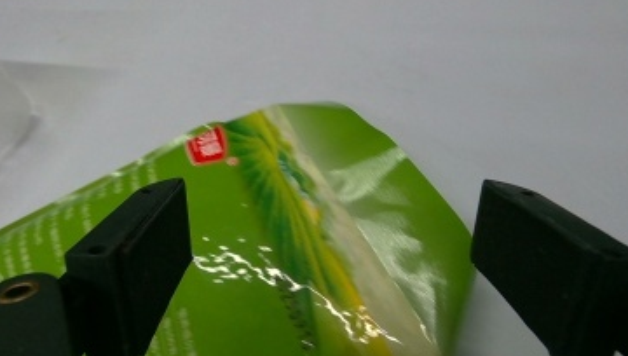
Give me the depth of the spot at pixel x=89, y=302.
0.064 m
In this picture, how far from the camera is the spot at pixel x=398, y=138?
0.190 m
farther from camera: the spot at pixel x=339, y=337 or the spot at pixel x=587, y=49?
The spot at pixel x=587, y=49
Can you tell how far the spot at pixel x=239, y=287 is from the camera?
0.134 m
the spot at pixel x=546, y=49 further from lens than the spot at pixel x=550, y=287
Return a boolean.
True
Kindly provide the distance between the spot at pixel x=550, y=287 and the spot at pixel x=339, y=337.
0.070 m
The spot at pixel x=239, y=287 and the spot at pixel x=398, y=138: distance?
0.106 m
